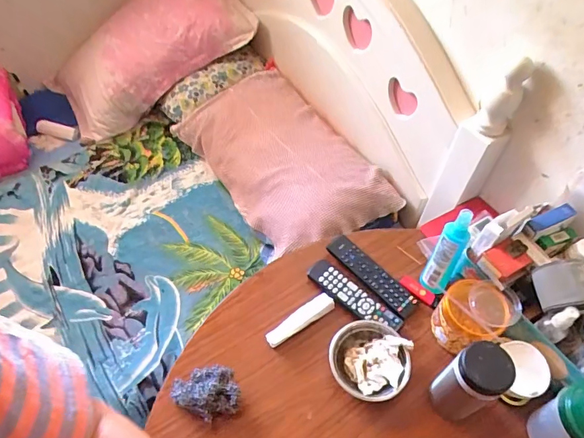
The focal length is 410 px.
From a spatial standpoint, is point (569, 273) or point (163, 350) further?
point (163, 350)

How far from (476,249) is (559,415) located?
25.9 centimetres

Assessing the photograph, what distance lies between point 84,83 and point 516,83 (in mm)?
1160

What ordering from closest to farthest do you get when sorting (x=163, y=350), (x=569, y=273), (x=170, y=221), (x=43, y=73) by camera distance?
(x=569, y=273), (x=163, y=350), (x=170, y=221), (x=43, y=73)

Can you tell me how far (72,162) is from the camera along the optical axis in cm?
123.0

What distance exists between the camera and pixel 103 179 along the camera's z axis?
1.20 m

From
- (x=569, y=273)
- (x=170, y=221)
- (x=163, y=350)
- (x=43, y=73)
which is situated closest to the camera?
(x=569, y=273)

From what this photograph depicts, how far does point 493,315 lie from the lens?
2.072 feet

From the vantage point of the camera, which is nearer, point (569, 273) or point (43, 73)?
point (569, 273)

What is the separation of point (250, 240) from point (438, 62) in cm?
60.7

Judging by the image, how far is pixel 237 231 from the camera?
3.667 ft

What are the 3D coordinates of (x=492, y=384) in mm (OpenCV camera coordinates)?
(244, 202, 505)

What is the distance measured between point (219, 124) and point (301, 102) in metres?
0.24

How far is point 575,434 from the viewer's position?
51.8 centimetres

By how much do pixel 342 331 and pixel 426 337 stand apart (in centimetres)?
15.3

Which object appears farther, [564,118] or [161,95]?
[161,95]

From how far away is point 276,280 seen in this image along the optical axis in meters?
0.76

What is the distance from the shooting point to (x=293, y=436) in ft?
2.04

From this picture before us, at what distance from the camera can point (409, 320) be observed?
2.331 feet

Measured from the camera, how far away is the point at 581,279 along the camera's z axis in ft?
1.95

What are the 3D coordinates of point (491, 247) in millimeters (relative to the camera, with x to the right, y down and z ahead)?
(323, 45, 669)

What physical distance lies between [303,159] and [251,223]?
21.7 cm

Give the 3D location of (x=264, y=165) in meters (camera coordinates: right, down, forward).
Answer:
(-0.071, -0.138, 1.078)
